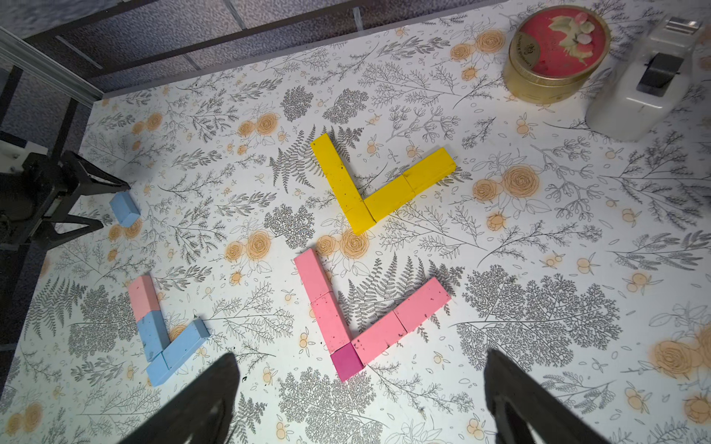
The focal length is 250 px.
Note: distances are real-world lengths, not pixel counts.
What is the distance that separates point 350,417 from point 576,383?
23.6 cm

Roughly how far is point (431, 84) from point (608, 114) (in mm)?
208

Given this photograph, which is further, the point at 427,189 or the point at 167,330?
the point at 167,330

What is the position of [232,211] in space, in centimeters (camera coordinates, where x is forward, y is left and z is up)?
(39.9, 20.2, 1.8)

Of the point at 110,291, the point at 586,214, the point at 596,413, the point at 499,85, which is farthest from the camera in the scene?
the point at 110,291

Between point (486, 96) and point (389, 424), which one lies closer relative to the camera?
point (389, 424)

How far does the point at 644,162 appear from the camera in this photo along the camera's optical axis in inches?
10.95

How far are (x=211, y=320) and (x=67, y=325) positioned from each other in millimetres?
291

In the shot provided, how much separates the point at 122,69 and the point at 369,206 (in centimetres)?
63.9

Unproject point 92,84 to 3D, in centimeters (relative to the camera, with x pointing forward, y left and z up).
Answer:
(57.8, 61.8, 30.0)

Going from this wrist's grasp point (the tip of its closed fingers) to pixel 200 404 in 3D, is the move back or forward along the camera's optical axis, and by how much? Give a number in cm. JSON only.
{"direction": "back", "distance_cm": 1.9}

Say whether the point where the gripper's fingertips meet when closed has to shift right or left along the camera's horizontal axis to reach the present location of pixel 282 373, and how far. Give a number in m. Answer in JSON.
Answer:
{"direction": "left", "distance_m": 0.098}

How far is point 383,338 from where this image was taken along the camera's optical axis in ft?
0.936

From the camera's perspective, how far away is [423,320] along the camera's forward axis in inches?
11.02

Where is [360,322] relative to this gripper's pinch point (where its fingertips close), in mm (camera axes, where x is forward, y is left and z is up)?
(215, -1, -64)

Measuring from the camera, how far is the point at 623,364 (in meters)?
0.241

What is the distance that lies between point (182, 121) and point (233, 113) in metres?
0.115

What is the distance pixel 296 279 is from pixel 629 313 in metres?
0.370

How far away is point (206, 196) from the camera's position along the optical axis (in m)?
0.420

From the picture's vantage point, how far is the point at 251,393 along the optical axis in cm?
32.1

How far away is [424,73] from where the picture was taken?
37.6 centimetres

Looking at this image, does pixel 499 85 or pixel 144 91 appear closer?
pixel 499 85

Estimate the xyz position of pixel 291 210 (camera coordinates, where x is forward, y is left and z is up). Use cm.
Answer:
(37.3, 10.0, 1.9)

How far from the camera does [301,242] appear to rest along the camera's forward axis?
0.356m

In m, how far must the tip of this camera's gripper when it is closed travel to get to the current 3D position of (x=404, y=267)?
0.225

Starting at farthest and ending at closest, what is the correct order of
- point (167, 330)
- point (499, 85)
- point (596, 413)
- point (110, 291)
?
point (110, 291), point (167, 330), point (499, 85), point (596, 413)

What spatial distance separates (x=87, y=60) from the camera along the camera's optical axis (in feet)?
1.714
